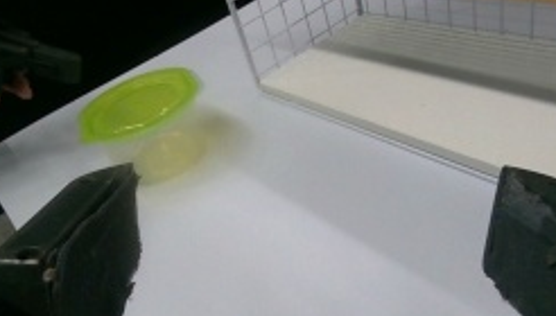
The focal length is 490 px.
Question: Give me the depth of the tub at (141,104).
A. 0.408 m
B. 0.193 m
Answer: A

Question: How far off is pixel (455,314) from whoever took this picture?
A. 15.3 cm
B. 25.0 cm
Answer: B

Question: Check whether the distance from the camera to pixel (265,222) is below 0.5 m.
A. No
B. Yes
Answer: B

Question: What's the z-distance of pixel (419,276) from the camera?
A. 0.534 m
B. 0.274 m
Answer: B

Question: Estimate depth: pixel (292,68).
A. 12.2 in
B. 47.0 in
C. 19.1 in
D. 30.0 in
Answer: C

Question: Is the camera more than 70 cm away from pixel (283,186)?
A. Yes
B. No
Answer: B

